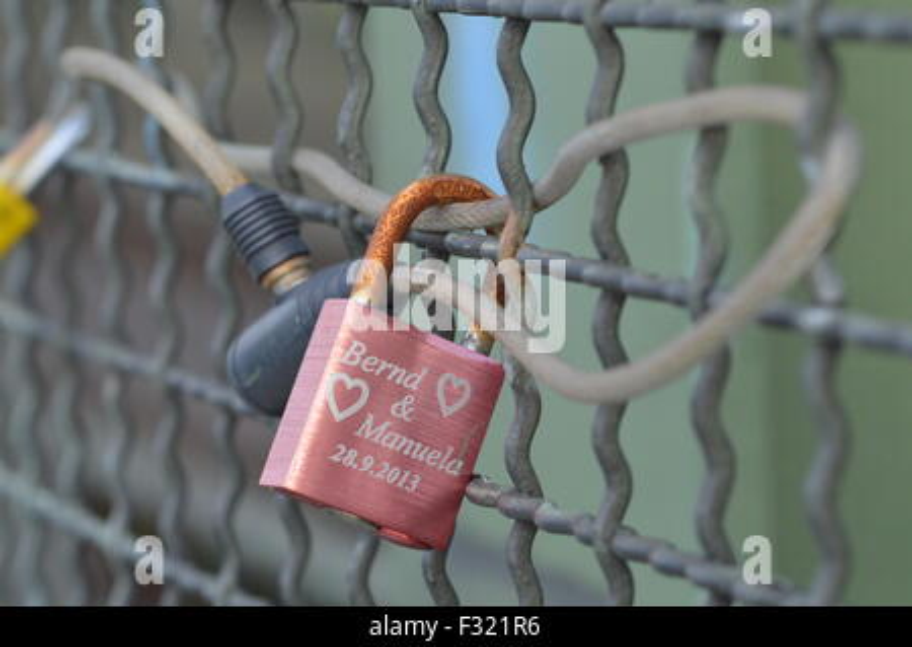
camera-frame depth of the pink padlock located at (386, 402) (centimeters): 43
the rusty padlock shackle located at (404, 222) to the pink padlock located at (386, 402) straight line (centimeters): 4
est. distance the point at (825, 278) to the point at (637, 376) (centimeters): 4
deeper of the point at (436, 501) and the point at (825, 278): point at (436, 501)
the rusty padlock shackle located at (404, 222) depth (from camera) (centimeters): 44
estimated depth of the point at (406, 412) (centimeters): 43
